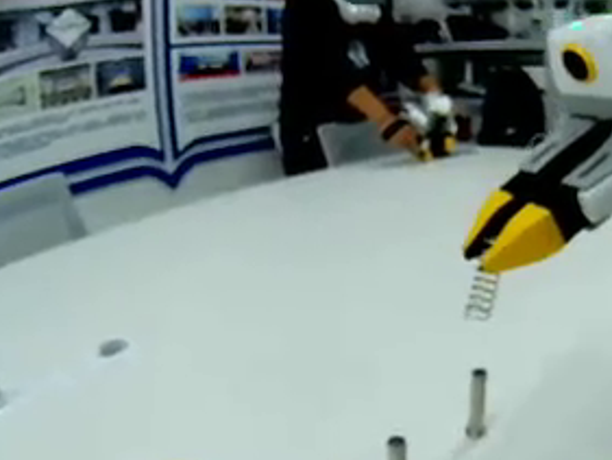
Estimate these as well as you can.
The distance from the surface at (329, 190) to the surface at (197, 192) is 1.46 m.
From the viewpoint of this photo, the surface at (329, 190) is 1.16 m away.
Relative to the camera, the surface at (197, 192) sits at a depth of 2.46 m.
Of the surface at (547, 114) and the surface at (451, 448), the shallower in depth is the surface at (451, 448).
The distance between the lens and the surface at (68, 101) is 1.89 m.
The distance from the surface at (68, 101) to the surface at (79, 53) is 0.23 m.
